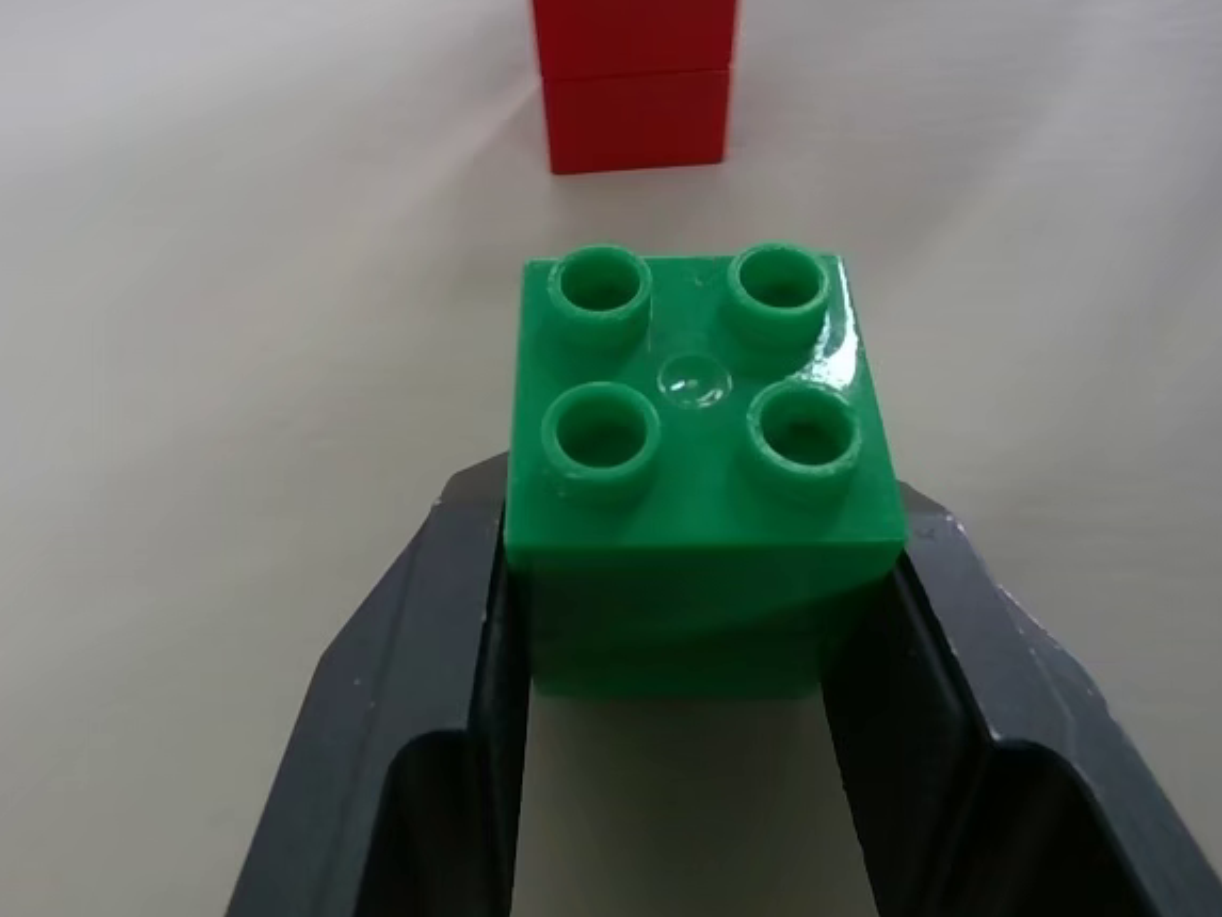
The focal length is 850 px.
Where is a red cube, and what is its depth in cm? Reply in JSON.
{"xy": [636, 43], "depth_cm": 13.2}
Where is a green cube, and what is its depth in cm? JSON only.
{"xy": [698, 461], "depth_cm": 7.0}
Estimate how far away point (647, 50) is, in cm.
13.3
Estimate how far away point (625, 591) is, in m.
0.071
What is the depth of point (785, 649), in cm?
7.9
